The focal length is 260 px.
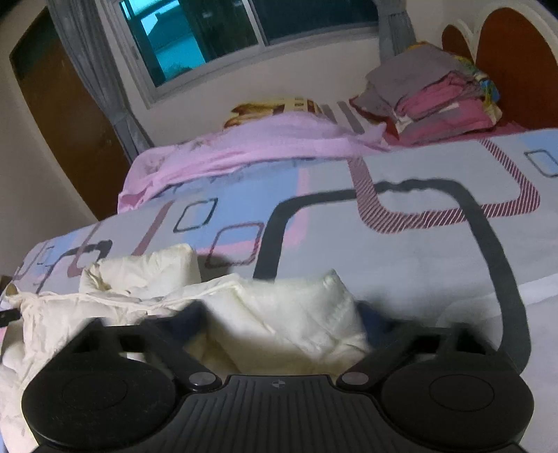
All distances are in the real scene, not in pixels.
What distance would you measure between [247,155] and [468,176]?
0.41 m

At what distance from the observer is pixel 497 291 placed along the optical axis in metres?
0.16

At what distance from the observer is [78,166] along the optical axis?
1724 millimetres

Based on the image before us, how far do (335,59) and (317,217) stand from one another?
1454 millimetres

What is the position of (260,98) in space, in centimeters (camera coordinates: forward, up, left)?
(143.9, 88.1, 12.4)

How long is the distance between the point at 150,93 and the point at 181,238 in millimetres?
1658

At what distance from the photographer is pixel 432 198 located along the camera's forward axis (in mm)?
256

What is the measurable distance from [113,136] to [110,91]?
1.336ft

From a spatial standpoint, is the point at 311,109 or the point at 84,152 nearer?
the point at 311,109

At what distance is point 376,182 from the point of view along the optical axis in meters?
0.30

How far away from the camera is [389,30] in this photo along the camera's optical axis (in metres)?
1.02

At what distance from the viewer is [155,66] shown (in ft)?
4.34

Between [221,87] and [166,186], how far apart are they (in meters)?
1.19

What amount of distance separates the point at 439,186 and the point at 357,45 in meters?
1.45

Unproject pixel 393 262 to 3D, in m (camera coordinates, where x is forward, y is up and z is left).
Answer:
(0.219, -0.020, -0.102)

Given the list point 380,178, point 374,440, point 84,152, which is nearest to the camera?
point 374,440

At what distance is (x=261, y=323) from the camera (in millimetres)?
122

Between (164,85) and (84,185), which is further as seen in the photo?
(84,185)

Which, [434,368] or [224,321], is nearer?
[434,368]

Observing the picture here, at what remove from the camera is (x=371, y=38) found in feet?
3.73

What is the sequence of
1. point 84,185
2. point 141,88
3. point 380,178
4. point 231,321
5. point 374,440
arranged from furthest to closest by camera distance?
point 84,185, point 141,88, point 380,178, point 231,321, point 374,440

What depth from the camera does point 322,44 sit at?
120.4cm

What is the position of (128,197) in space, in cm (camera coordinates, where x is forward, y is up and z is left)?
(56.6, 10.8, 38.0)
